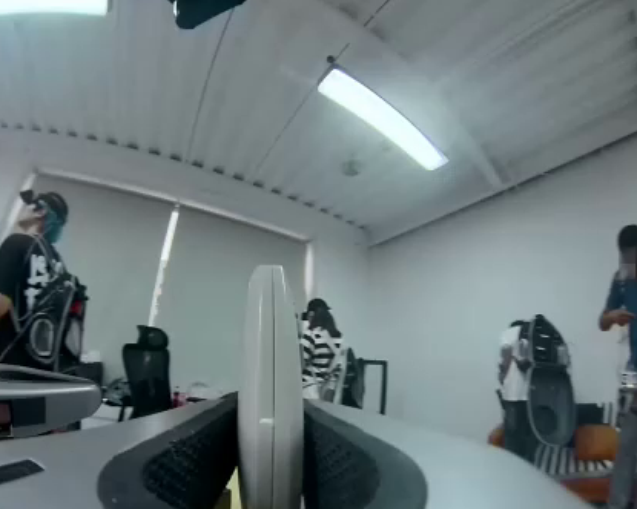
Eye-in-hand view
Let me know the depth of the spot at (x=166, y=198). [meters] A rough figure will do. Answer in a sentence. Along the camera's viewing axis, the spot at (x=166, y=198) is 2.33 m out.
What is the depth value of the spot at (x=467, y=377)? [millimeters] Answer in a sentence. The spot at (x=467, y=377) has a depth from the camera of 2317 mm.
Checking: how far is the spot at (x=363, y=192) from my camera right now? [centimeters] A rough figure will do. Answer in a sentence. The camera is separated from the spot at (x=363, y=192) by 310 cm.
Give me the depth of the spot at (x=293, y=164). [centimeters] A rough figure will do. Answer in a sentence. In this image, the depth of the spot at (x=293, y=164) is roughly 263 cm.
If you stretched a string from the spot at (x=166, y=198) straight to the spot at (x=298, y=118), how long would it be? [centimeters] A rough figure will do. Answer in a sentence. The direct distance between the spot at (x=166, y=198) and the spot at (x=298, y=118) works out to 170 cm.
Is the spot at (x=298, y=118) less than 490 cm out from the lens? Yes.
